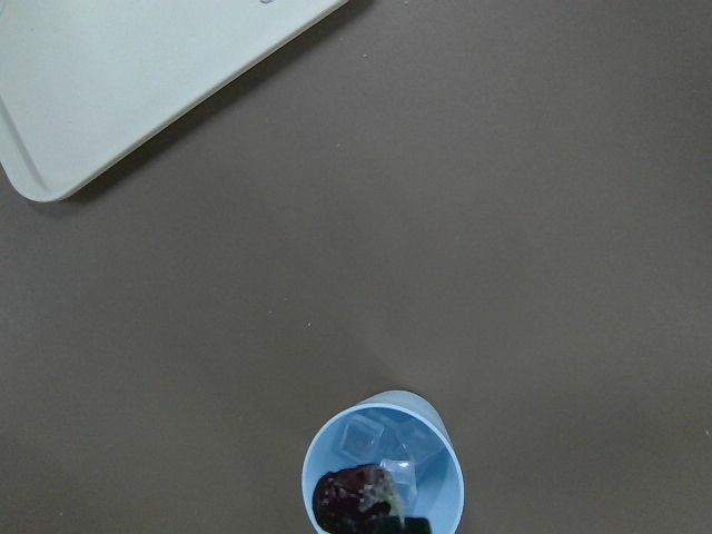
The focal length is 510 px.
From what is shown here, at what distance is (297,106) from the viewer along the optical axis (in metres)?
0.341

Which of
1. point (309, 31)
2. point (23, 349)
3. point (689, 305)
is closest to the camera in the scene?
point (689, 305)

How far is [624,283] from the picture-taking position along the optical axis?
0.301 metres

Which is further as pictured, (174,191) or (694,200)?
(174,191)

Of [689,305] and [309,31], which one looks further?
[309,31]

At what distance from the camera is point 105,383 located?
1.181 feet

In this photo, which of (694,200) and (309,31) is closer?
(694,200)

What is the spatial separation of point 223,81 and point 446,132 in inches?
6.00

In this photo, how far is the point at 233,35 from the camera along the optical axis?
34.9cm

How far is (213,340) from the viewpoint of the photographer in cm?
34.6

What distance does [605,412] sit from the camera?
0.300 metres

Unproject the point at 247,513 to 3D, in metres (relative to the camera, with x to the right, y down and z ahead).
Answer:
(-0.072, 0.163, 0.337)

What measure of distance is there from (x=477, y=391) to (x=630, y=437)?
8.9cm

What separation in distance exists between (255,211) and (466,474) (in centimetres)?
21.4

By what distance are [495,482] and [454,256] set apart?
0.454 ft

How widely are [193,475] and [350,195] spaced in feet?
0.706

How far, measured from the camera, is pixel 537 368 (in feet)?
1.010

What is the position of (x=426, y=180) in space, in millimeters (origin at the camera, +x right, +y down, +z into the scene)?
(44, -53, 324)

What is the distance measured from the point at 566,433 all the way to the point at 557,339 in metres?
0.055

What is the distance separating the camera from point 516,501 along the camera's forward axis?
1.007 feet

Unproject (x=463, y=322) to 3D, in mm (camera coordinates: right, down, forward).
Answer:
(65, 35, 317)

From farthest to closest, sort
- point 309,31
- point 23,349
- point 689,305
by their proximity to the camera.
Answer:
point 23,349, point 309,31, point 689,305

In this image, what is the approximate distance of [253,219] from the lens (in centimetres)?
34.4
